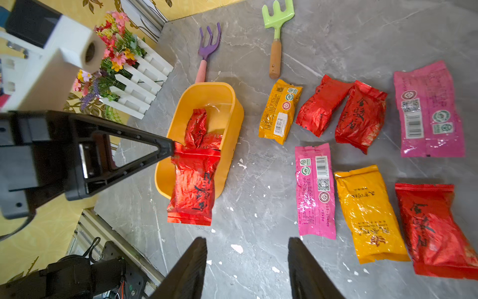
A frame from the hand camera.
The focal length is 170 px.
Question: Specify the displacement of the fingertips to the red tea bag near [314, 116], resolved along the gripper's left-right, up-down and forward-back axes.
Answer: Right by 0.120 m, up by 0.007 m, forward by 0.224 m

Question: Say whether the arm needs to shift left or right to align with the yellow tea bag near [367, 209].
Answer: Right

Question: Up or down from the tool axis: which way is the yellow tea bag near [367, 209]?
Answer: Down

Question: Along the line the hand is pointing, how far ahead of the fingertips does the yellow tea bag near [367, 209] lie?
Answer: Approximately 0.103 m

